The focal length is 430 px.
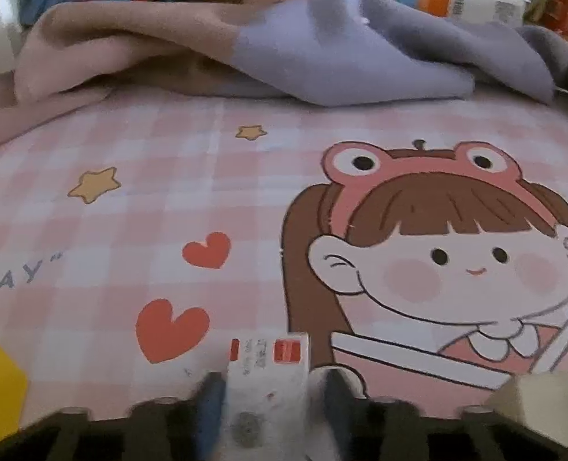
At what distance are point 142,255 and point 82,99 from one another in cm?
18.9

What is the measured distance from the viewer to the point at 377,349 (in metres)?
0.173

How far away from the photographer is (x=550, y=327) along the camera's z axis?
0.581ft

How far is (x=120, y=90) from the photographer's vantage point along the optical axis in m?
0.340

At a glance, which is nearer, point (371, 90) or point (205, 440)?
point (205, 440)

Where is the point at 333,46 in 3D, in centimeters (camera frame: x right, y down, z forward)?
(3.4, -12.9, 28.0)

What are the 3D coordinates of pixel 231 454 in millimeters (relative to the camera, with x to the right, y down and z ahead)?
(-17, 73, 127)

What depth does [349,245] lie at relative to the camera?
214 millimetres

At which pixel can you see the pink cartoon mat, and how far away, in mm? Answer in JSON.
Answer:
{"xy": [162, 180], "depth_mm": 252}

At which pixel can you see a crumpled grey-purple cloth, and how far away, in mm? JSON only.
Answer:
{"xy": [305, 47], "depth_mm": 276}

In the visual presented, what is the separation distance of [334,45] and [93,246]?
0.669 feet

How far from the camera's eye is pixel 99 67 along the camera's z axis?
0.297m

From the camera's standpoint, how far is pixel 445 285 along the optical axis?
0.196 m

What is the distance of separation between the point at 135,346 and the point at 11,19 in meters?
0.383

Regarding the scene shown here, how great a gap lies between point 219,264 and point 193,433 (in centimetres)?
11.9

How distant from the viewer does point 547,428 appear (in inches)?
4.57

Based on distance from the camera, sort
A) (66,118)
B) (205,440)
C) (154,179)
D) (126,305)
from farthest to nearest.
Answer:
1. (66,118)
2. (154,179)
3. (126,305)
4. (205,440)

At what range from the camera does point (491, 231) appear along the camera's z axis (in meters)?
0.222

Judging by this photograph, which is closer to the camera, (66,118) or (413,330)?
(413,330)
